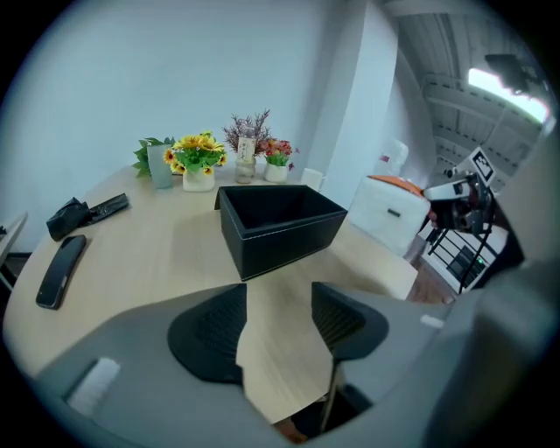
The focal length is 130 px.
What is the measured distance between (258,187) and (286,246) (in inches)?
4.96

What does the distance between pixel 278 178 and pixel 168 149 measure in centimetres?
42.7

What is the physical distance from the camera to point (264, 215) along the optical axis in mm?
284

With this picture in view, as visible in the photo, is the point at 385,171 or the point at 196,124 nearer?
the point at 196,124

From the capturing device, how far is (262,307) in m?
0.152

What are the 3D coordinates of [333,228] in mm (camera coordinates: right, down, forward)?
(104, 15, 238)

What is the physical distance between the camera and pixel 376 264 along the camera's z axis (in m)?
0.256

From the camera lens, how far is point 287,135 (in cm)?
85.5

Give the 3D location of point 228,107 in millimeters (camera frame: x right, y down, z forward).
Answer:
(-297, -677, 614)

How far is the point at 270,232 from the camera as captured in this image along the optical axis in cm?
14.6

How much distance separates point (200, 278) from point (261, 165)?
0.760 m

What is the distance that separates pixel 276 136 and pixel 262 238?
918mm

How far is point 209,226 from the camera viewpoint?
259mm

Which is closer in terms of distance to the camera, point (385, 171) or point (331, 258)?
point (331, 258)

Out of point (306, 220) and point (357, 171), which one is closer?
point (306, 220)

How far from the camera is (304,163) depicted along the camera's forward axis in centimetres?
103.6

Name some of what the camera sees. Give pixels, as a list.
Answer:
- pack (391, 211)
- black box (280, 223)

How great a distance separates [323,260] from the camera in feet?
0.797
